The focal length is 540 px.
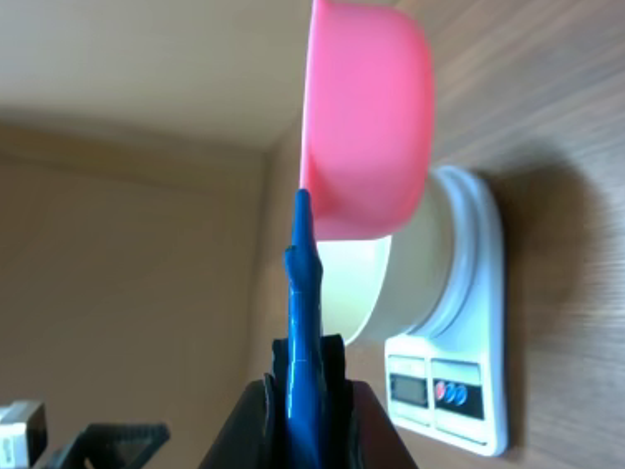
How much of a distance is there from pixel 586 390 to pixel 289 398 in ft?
0.978

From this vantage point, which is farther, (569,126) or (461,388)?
(461,388)

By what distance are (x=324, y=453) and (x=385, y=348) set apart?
502 millimetres

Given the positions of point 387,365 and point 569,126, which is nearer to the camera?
point 569,126

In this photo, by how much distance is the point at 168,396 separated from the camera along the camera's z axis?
1.127 meters

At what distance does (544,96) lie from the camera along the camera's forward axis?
1.244 feet

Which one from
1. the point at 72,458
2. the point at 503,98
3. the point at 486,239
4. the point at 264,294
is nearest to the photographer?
the point at 486,239

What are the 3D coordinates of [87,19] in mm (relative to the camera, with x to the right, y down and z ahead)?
(-317, -304, 740)

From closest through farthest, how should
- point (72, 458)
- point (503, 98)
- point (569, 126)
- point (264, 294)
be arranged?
point (569, 126)
point (503, 98)
point (72, 458)
point (264, 294)

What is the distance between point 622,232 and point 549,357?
94mm

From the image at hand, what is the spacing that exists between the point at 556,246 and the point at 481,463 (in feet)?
0.558

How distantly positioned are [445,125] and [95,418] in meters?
0.934

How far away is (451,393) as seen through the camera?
0.410m

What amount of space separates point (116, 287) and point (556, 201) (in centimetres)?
95.9

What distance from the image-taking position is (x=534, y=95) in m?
0.391

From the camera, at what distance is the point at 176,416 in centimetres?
112.7

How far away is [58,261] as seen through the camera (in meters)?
1.092

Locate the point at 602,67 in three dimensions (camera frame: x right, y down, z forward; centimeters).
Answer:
(18.4, -10.6, 33.3)

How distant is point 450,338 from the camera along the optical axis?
0.414 metres

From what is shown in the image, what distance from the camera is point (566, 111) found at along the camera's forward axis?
0.358 meters

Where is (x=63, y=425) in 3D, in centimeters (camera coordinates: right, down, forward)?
(-48.9, 37.4, 106.8)

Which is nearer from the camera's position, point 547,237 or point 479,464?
point 547,237

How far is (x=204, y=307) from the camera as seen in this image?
3.814ft
